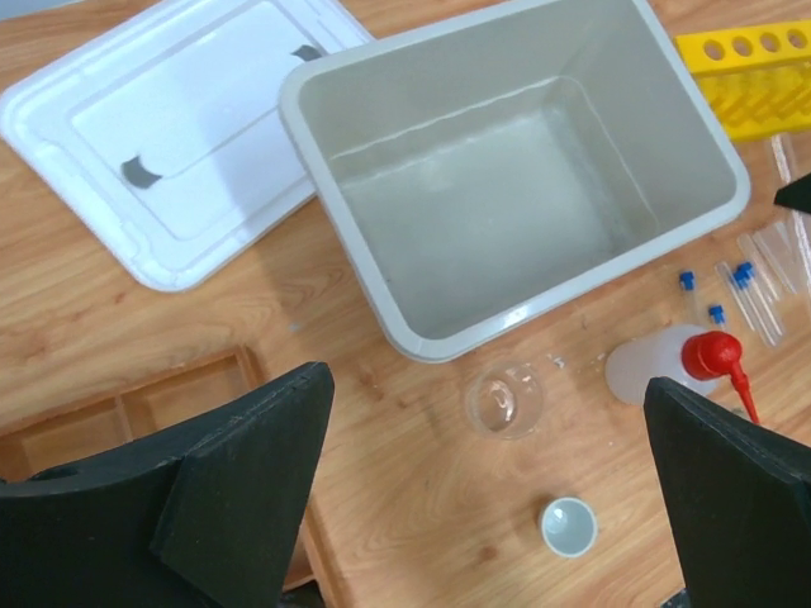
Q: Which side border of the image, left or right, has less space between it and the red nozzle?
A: Right
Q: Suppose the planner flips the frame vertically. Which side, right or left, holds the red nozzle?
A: Right
